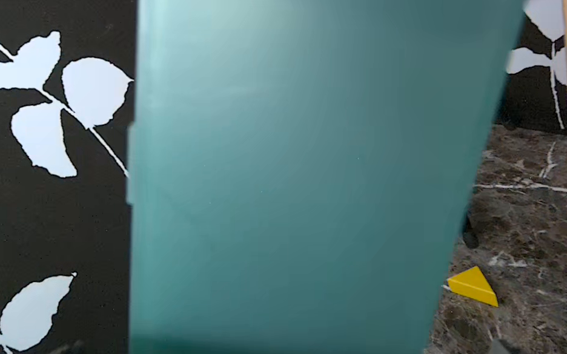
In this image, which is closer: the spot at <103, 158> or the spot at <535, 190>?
spot at <103, 158>
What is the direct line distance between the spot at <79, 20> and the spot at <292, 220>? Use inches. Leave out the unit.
18.8
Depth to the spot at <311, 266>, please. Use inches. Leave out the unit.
3.4
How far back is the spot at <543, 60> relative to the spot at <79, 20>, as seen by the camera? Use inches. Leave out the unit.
5.7
